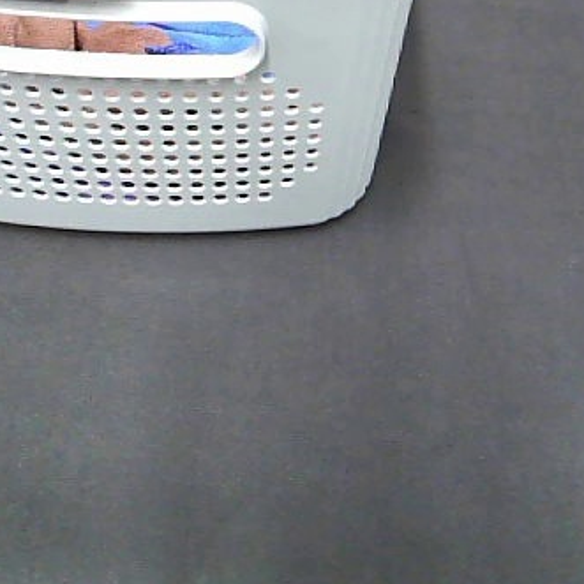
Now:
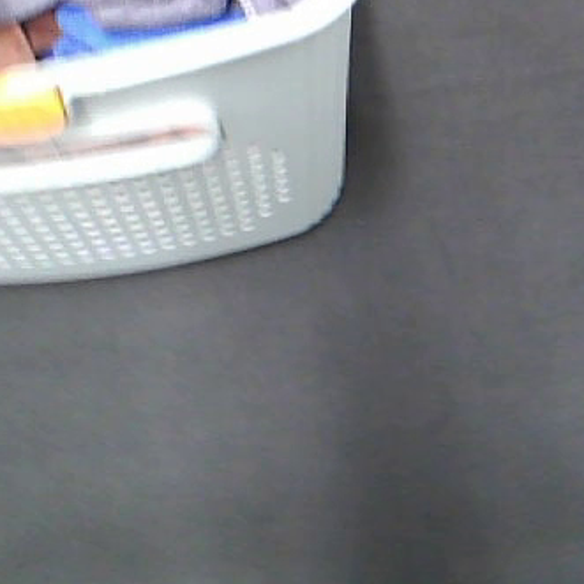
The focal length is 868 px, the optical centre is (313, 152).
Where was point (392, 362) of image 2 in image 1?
[398, 372]
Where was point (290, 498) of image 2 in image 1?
[261, 500]
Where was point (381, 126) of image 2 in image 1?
[417, 138]
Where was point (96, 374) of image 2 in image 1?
[68, 333]
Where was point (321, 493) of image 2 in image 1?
[298, 500]
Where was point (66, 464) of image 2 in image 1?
[14, 422]
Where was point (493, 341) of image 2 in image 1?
[513, 368]
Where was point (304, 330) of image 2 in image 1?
[305, 324]
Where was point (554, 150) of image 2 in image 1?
out of view
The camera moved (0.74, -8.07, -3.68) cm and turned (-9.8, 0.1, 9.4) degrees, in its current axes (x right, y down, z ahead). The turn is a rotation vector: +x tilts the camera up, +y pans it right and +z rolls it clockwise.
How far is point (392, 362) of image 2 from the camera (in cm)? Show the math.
Same point in image 1: (398, 372)
Lens distortion: small
With the camera's turn undone = (398, 372) rotated by (9.8, -0.1, -9.4) degrees = (416, 204)
Disparity in y = 204 - 362 = -158 px
Pixels from centre = 204 - 152 = 52 px
Depth = (focal length × move down - pixels from centre × move ahead) / disparity = (868 × (-8.07) - 52 × (-3.68)) / (-158) = (-7004.76 - (-191.36)) / (-158) = -6813.4 / (-158) = 43.1 cm
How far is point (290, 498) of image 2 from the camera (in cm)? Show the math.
Same point in image 1: (261, 500)
Lens distortion: small
With the camera's turn undone = (261, 500) rotated by (9.8, -0.1, -9.4) degrees = (305, 342)
Disparity in y = 342 - 498 = -156 px
Pixels from centre = 342 - 152 = 190 px
Depth = (focal length × move down - pixels from centre × move ahead) / disparity = (868 × (-8.07) - 190 × (-3.68)) / (-156) = (-7004.76 - (-699.2)) / (-156) = -6305.56 / (-156) = 40.4 cm
